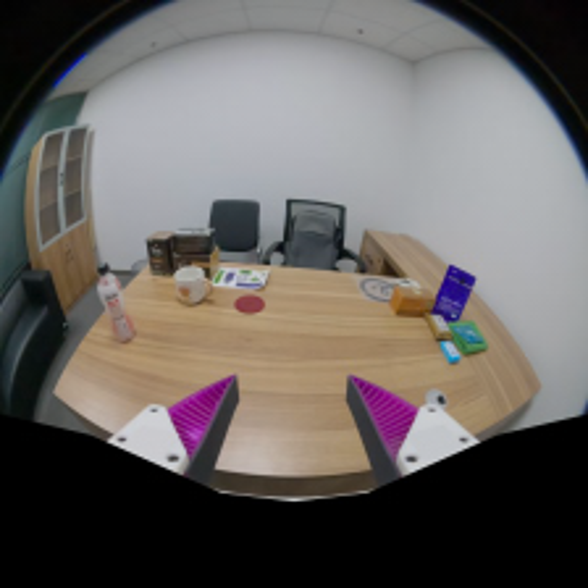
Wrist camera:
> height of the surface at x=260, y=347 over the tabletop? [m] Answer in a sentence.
It's 0.00m up.
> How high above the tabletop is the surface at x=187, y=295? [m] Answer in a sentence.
Its height is 0.04m.
